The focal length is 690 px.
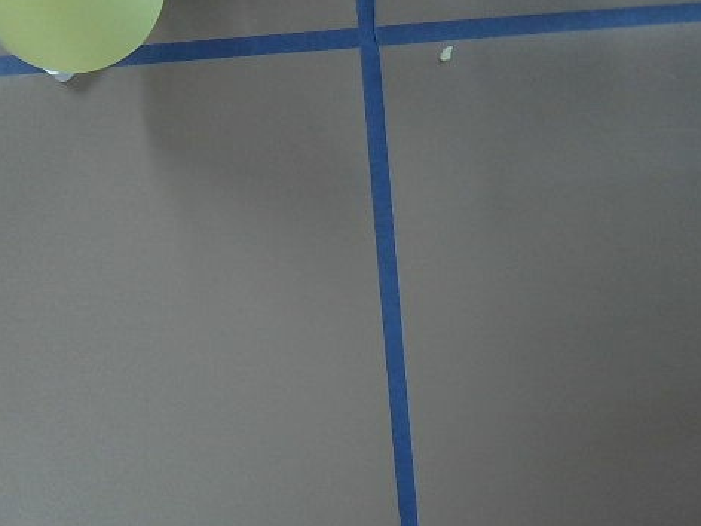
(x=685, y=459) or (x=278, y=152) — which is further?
(x=685, y=459)

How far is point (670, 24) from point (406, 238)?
17.8cm

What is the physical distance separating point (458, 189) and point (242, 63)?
129 mm

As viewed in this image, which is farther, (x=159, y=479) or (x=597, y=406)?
(x=597, y=406)

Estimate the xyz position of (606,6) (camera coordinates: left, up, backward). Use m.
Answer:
(-0.132, 0.133, -0.374)

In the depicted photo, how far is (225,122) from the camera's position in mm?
355

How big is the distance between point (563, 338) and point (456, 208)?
3.52 inches

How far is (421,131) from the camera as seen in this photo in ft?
1.198

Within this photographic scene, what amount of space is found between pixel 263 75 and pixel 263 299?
4.53 inches

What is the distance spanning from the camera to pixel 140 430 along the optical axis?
0.352m

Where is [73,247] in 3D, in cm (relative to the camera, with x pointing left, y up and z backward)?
(14.2, 0.8, -34.7)

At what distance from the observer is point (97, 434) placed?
1.146 ft

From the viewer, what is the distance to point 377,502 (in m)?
0.365

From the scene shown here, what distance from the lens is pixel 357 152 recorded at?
36.2cm

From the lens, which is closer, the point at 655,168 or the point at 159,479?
the point at 159,479

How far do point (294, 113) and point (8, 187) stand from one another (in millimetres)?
151

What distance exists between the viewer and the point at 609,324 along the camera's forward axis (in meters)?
0.376

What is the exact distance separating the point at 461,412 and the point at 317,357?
82 mm

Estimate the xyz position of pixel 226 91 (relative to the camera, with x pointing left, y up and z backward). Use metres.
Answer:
(0.064, 0.088, -0.355)

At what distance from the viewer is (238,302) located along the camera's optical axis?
0.356 metres

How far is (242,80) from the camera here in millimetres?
355
